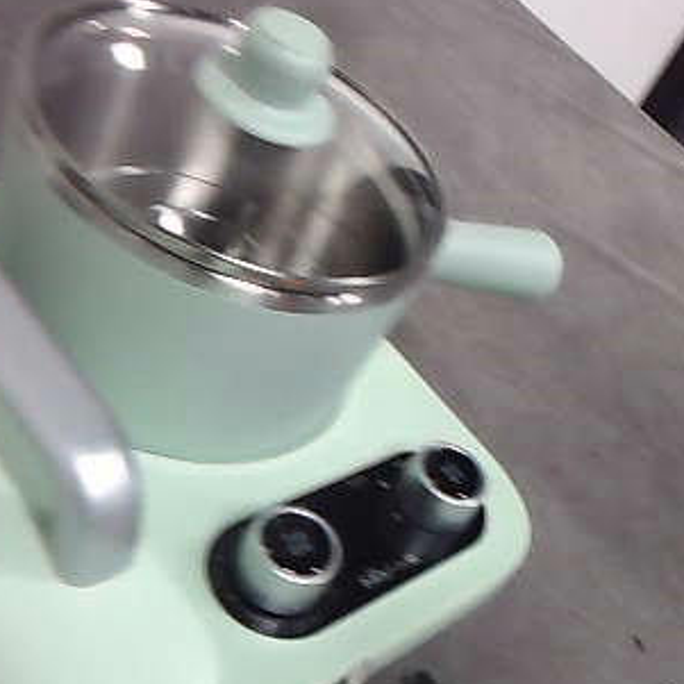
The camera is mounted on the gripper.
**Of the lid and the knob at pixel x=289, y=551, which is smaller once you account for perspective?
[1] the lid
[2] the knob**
[2]

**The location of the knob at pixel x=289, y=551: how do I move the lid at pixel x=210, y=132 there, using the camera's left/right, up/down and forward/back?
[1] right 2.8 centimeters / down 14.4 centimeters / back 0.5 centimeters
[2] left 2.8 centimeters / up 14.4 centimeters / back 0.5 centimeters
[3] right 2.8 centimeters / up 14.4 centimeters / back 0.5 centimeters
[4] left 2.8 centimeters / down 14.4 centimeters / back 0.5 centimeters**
[1]

